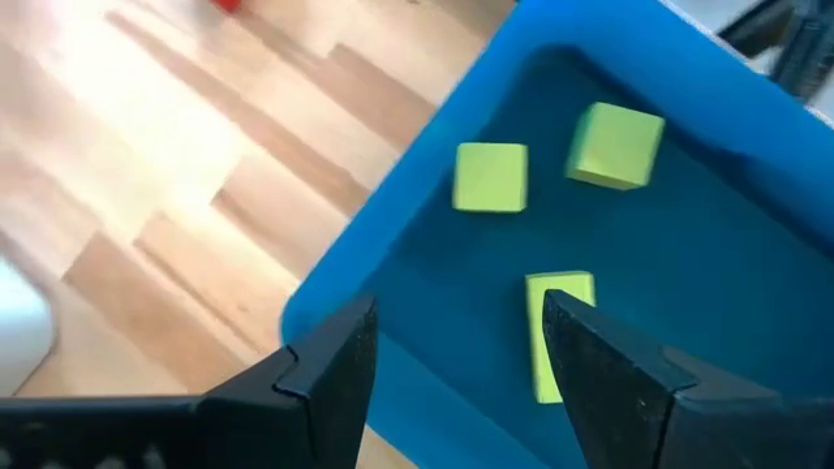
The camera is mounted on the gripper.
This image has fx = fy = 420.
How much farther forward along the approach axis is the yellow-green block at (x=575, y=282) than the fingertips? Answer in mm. Looks like 82 mm.
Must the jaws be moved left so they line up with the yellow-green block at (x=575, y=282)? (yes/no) No.
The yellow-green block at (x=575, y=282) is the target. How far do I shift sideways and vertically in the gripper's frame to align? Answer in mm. Move 60 mm right and 34 mm down.
